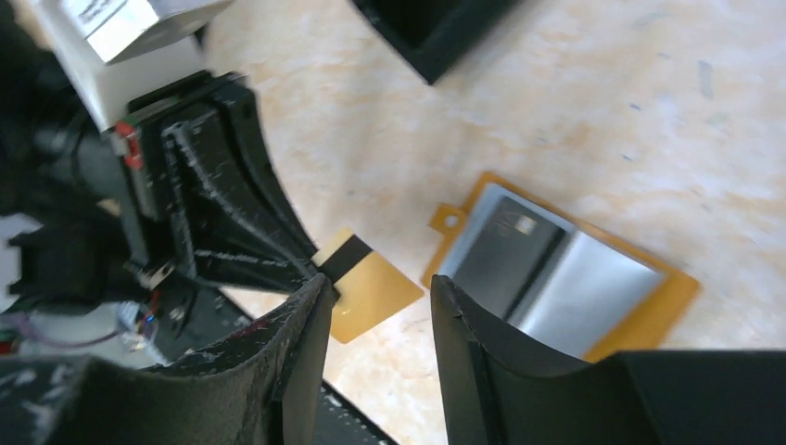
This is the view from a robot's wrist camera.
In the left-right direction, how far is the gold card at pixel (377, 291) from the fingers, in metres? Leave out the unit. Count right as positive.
-0.004
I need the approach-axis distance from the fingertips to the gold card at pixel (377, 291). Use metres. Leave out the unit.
0.030
